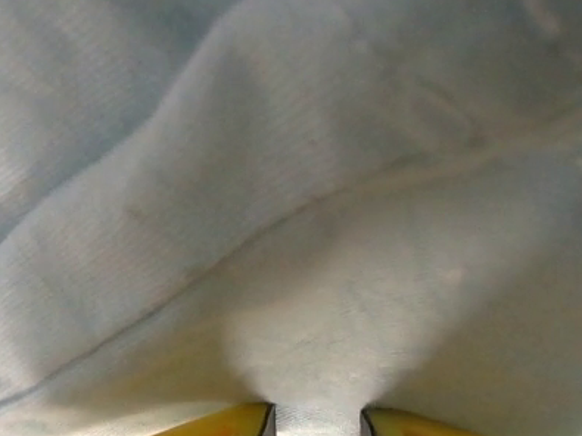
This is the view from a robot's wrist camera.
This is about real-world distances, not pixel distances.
Between the spot at pixel column 550, row 429 and the spot at pixel column 372, row 280, what's the distance? No need to be exact. Use a full sentence.

The segment joining the spot at pixel column 550, row 429 and the spot at pixel column 372, row 280 has a length of 4 cm.

Between the spot at pixel column 158, row 264 and the spot at pixel column 485, row 246, how far is it? No need to be exact. Use a full sentence.

The distance from the spot at pixel column 485, row 246 to the spot at pixel column 158, row 264 is 4 cm.

What's the distance from my viewpoint to the spot at pixel column 550, row 429? No need to be exact. Use a full sentence.

Judging by eye, the spot at pixel column 550, row 429 is 8 cm from the camera.

Along the viewing direction, how far away is the spot at pixel column 485, row 246? No need to be exact. Use a full sentence.

The camera is separated from the spot at pixel column 485, row 246 by 6 cm.

Distance of the spot at pixel column 158, row 264 from the lens? No need to be exact. Use a full sentence.

Relative to the camera, the spot at pixel column 158, row 264 sits at a depth of 7 cm.

What's the z-distance of the spot at pixel column 372, row 280 from the camera? No need to be exact. Use a full sentence.

The camera sees the spot at pixel column 372, row 280 at a depth of 7 cm.

is the spot at pixel column 542, row 433 closer than 20 cm to the camera
Yes or no?

yes

The spot at pixel column 201, row 321 is how far from the camera? No need to be exact. Use a full sentence.

The spot at pixel column 201, row 321 lies at roughly 7 cm from the camera.

